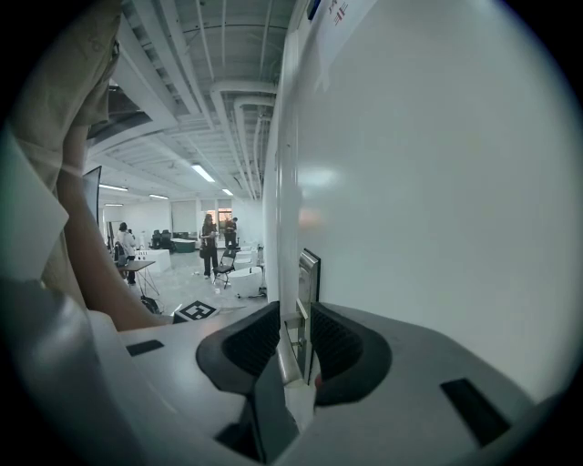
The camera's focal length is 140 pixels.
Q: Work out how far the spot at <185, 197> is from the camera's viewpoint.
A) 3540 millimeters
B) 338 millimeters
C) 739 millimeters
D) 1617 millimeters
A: A
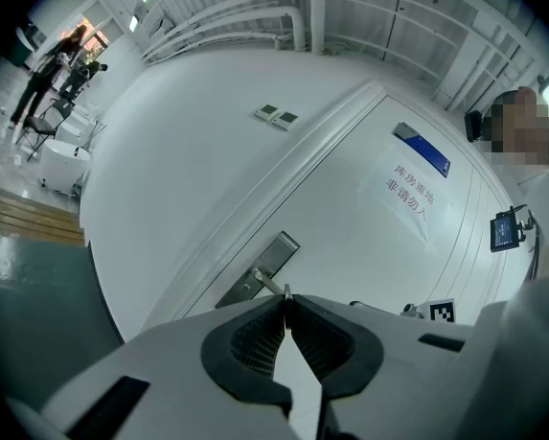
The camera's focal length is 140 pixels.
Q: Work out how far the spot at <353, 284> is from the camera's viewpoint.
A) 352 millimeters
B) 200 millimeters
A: A
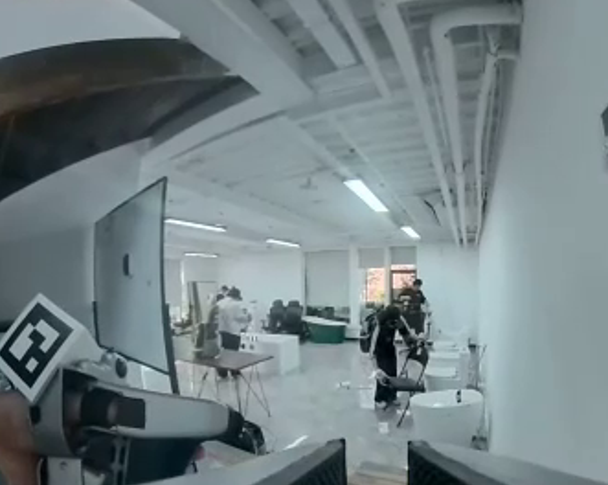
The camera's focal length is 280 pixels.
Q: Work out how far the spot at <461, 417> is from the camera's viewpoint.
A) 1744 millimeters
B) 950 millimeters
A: A
